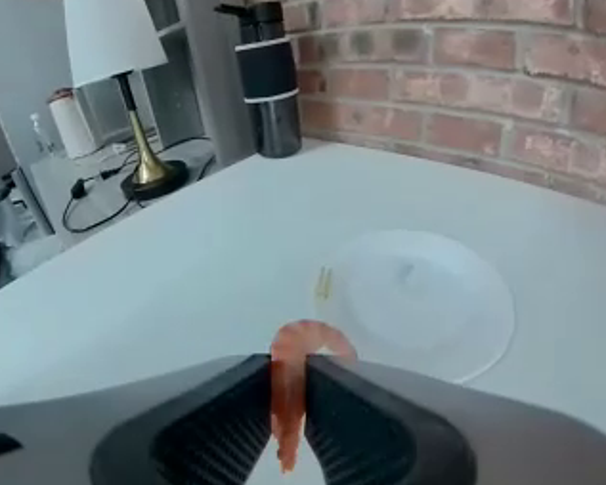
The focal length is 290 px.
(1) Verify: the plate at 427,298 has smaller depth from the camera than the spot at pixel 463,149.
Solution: yes
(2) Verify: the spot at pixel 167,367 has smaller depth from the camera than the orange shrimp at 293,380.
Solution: no
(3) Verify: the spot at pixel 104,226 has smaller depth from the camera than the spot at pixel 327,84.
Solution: yes
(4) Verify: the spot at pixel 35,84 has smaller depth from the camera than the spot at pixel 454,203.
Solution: no
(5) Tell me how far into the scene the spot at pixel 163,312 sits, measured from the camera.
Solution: 0.228m
